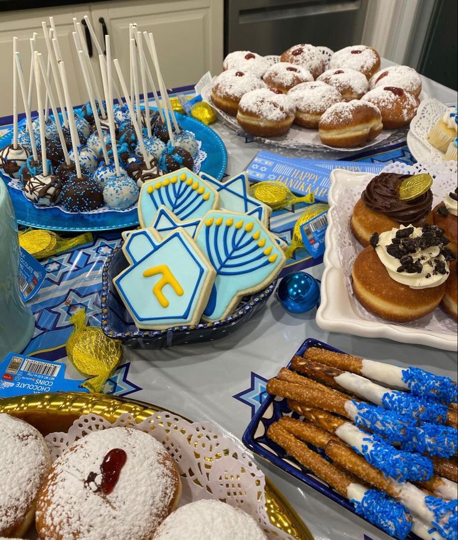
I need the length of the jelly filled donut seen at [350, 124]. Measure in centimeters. approximately 7.8 centimetres
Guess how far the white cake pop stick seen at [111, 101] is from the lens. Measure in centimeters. approximately 58.5 centimetres
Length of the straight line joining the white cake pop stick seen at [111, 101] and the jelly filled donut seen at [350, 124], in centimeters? approximately 28.9 centimetres
